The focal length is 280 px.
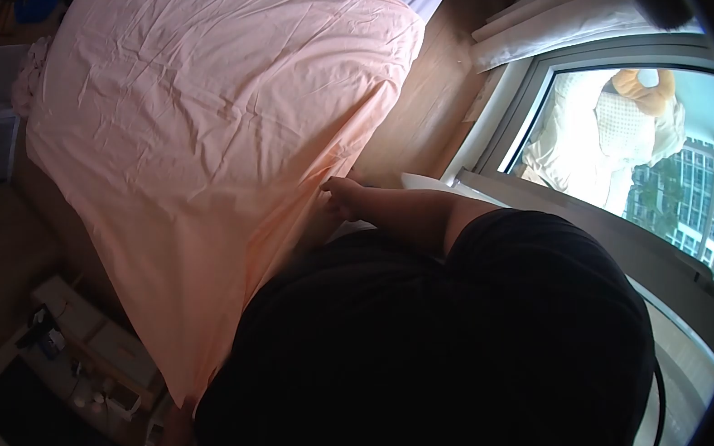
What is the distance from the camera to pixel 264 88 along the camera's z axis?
2.059ft

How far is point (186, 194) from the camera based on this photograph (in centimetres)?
64.7

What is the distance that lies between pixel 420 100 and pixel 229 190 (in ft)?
2.943

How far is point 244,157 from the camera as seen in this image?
2.196 feet

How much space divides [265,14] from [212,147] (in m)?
0.400

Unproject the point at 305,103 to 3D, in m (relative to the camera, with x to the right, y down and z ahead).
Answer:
(-0.125, -0.306, 0.656)

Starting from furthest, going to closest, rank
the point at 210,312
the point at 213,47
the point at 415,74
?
the point at 415,74 → the point at 213,47 → the point at 210,312

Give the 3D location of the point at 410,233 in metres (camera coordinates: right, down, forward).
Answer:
(0.071, 0.014, 0.364)

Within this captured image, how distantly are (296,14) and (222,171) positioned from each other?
0.476 m

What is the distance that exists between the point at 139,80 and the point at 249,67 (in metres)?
0.361

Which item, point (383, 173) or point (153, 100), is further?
point (383, 173)

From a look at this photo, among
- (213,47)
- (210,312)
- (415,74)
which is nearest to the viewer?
(210,312)

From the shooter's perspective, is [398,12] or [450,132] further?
[450,132]

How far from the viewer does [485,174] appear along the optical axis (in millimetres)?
993

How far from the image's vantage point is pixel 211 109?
62.4cm

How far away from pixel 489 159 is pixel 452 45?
0.567m

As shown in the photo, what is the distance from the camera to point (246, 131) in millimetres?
656

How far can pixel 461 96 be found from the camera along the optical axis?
3.615 ft

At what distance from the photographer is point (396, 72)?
681mm

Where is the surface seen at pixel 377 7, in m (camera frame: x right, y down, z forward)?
(0.077, -0.577, 0.583)

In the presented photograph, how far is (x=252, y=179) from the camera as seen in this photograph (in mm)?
666

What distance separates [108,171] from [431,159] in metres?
1.258

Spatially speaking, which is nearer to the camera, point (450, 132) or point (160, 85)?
point (160, 85)
